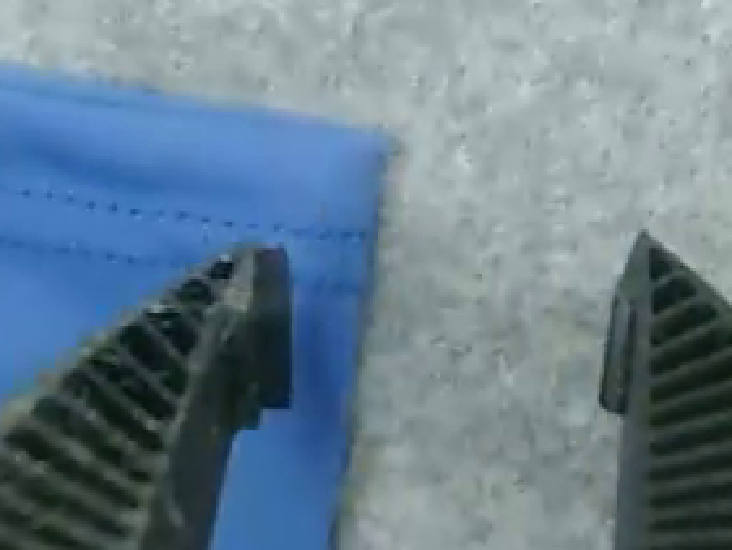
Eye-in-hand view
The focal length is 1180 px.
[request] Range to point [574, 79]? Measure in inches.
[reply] The distance between the camera and point [574, 79] comes out to 5.4 inches.
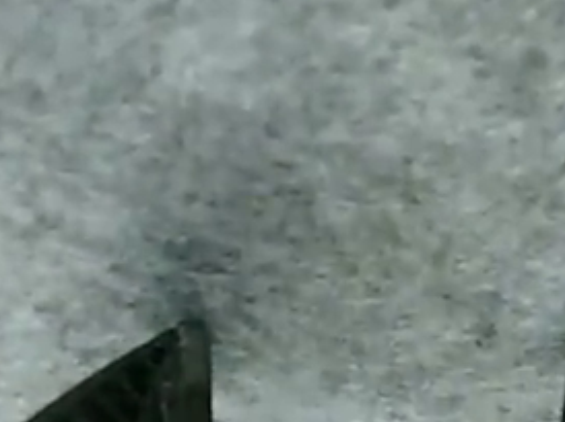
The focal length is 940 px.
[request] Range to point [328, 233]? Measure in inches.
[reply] The distance between the camera and point [328, 233] comes out to 4.2 inches.
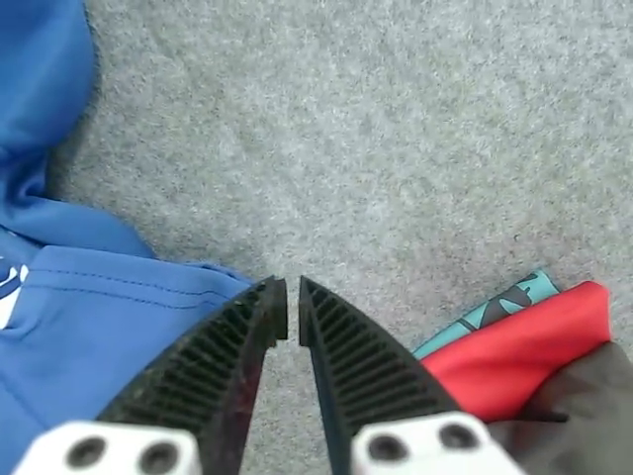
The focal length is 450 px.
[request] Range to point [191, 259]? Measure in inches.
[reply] The distance between the camera and point [191, 259] comes out to 8.6 inches.
